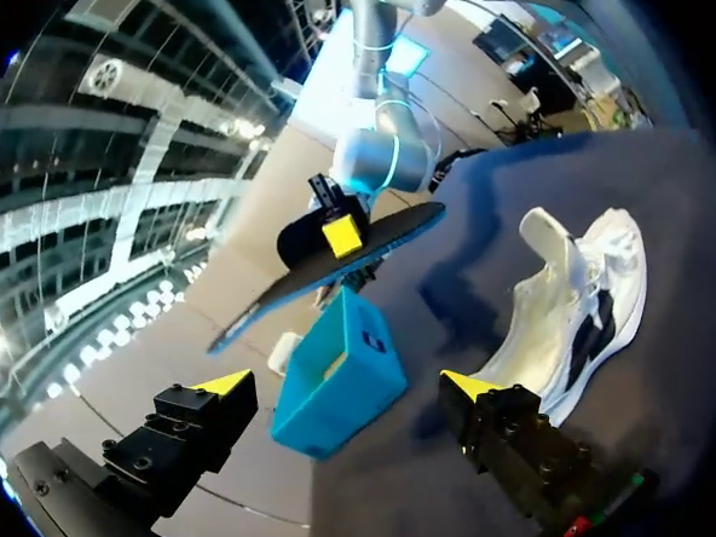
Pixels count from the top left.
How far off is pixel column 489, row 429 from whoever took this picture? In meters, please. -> About 0.060 meters.
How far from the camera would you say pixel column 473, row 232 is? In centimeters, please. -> Looks like 56.5 centimeters.
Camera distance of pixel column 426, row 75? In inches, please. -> Maybe 67.4 inches.
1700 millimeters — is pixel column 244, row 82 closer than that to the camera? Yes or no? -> no
